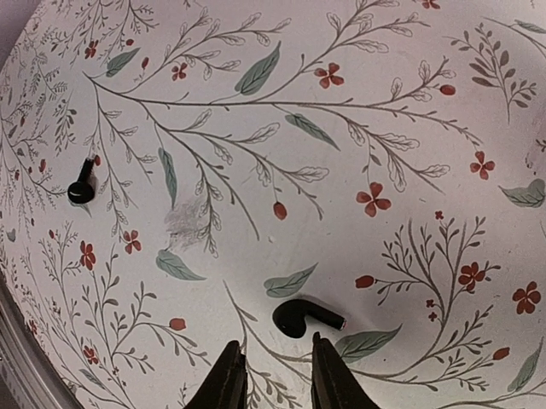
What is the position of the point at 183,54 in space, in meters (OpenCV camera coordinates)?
(-0.054, -0.089, 0.154)

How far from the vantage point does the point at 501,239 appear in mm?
103

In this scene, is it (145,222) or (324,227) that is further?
(145,222)

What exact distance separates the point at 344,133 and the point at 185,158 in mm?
81

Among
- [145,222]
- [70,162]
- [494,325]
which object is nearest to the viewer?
[494,325]

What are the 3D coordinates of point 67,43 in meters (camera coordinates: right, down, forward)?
(-0.194, -0.150, 0.197)

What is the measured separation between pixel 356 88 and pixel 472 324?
0.12 metres

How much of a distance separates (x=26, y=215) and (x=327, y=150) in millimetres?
257

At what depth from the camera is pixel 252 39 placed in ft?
0.47

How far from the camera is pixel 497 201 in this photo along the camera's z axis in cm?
10.5

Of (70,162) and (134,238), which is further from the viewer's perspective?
(70,162)

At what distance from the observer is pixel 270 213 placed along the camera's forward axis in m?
0.13

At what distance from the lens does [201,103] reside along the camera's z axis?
0.484 ft

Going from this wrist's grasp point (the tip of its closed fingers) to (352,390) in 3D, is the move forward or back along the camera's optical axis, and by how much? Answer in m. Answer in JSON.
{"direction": "back", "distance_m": 0.032}

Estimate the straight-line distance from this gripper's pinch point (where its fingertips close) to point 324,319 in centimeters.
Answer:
3.3

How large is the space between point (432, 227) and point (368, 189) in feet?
0.11

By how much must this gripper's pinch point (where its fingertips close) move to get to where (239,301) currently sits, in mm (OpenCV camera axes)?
(-18, -5, 42)

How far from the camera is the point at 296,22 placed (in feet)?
0.45

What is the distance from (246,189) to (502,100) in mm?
135

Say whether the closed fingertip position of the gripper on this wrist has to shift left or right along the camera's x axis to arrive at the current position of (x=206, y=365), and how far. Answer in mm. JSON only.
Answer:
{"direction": "left", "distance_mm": 38}

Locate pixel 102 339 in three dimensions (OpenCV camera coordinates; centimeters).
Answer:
(-11.7, 9.3, 16.0)

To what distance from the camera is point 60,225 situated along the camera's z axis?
17.7 centimetres

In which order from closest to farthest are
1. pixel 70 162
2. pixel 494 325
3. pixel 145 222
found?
pixel 494 325 < pixel 145 222 < pixel 70 162

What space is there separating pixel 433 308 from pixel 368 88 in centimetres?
10.5

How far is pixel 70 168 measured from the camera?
0.580ft

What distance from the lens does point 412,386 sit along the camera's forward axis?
0.358 feet
